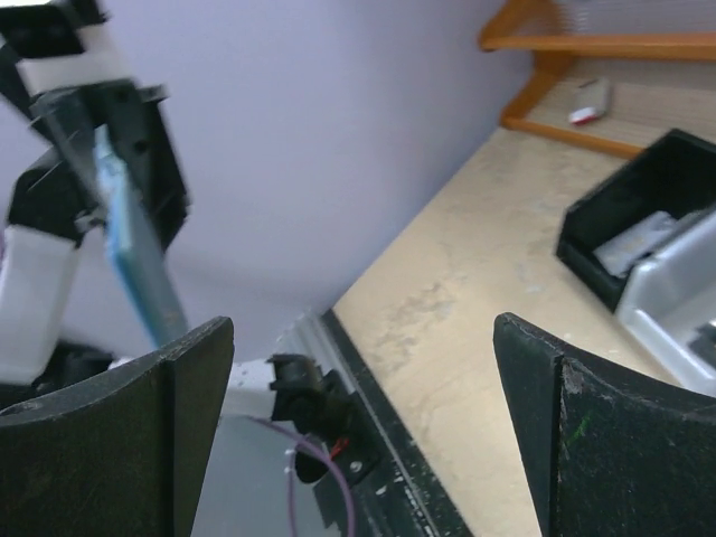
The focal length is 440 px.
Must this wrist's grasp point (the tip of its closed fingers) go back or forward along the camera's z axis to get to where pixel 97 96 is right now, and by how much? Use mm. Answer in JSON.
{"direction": "forward", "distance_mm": 123}

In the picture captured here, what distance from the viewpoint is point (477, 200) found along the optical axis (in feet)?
2.467

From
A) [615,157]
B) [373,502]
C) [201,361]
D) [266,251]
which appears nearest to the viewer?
[201,361]

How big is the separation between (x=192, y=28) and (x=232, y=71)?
0.238ft

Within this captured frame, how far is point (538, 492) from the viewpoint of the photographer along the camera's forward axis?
11.0cm

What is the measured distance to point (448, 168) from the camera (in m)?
0.851

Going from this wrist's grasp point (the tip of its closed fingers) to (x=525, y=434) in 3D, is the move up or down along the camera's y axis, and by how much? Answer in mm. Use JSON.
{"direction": "down", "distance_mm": 28}

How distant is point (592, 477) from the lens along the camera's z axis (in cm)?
8.4

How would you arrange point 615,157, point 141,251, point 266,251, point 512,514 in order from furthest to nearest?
point 266,251 → point 615,157 → point 512,514 → point 141,251

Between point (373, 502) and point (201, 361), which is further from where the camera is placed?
point (373, 502)

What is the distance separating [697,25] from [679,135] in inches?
7.80

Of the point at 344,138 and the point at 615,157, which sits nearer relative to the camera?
the point at 615,157

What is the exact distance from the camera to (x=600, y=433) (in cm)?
8.1

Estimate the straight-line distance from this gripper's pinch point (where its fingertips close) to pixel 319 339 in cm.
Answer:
69.2

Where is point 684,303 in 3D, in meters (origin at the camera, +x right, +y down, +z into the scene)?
(0.323, 0.030, 0.440)

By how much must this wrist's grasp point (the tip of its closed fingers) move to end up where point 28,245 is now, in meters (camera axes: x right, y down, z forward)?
(-0.294, -0.041, 0.230)

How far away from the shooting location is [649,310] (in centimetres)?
43.5

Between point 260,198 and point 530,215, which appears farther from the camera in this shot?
point 260,198

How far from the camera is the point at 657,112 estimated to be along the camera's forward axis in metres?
0.595

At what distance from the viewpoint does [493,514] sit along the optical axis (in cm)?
45.2

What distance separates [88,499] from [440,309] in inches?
24.33

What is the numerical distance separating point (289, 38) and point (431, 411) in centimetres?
57.6

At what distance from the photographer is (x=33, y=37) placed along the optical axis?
25.5cm

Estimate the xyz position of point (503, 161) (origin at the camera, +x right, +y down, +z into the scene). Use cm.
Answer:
(24.1, -19.6, 76.1)

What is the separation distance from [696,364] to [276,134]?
62.9 centimetres

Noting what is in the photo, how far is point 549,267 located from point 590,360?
1.689 feet

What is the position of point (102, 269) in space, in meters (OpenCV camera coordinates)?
(-0.430, -0.009, 0.711)
